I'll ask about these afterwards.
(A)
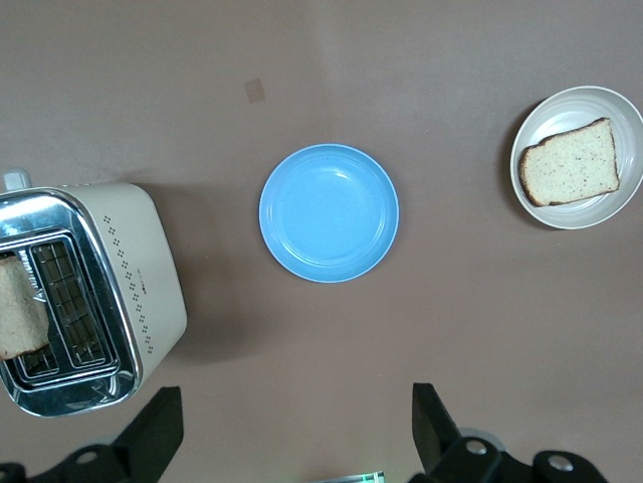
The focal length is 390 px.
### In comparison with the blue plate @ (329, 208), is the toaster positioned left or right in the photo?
left

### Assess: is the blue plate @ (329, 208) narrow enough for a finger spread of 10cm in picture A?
no

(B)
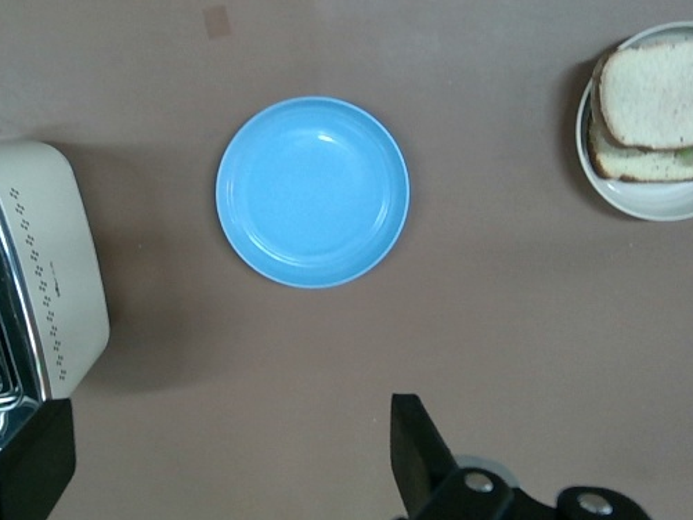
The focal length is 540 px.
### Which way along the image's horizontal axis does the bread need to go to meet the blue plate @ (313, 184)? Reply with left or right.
left

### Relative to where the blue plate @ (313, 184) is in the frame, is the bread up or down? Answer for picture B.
up

